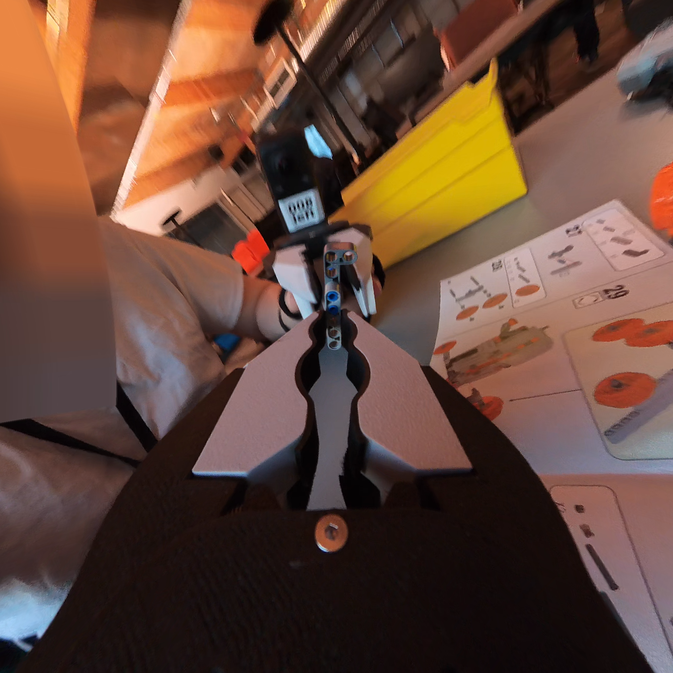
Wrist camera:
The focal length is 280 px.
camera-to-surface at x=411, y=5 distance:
4.85 m.
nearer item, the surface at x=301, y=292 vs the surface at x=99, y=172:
The surface at x=301, y=292.
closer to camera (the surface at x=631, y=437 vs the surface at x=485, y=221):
The surface at x=631, y=437.
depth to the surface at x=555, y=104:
2.32 m.
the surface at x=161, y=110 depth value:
4.18 m.
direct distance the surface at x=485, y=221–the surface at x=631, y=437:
0.26 m.
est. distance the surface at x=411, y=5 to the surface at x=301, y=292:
7.47 m.
